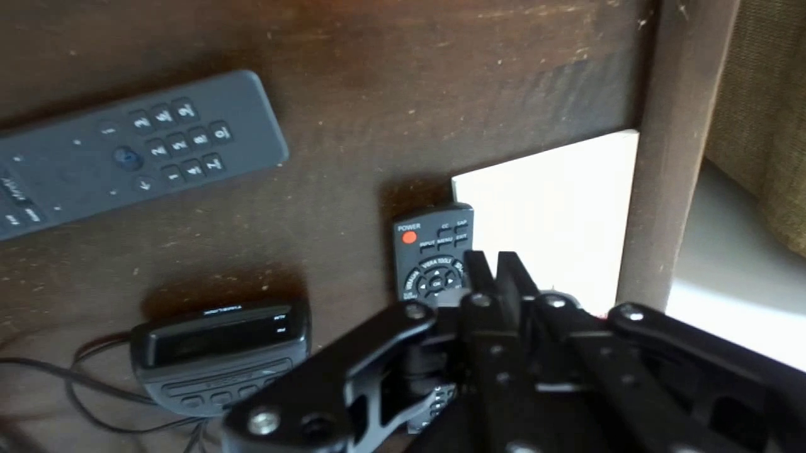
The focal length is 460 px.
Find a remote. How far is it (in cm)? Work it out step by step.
Location: (180, 137)
Endpoints: (118, 102), (145, 199)
Apparent span = √((145 - 118)² + (199 - 102)²) = 101 px
True span ≈ 4.5 cm
Distance from the camera = focal length × true span / apparent span = 460 × 4.5 / 101 = 20.5 cm
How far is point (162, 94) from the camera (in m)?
0.191
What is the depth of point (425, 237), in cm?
26.9
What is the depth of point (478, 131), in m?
0.269
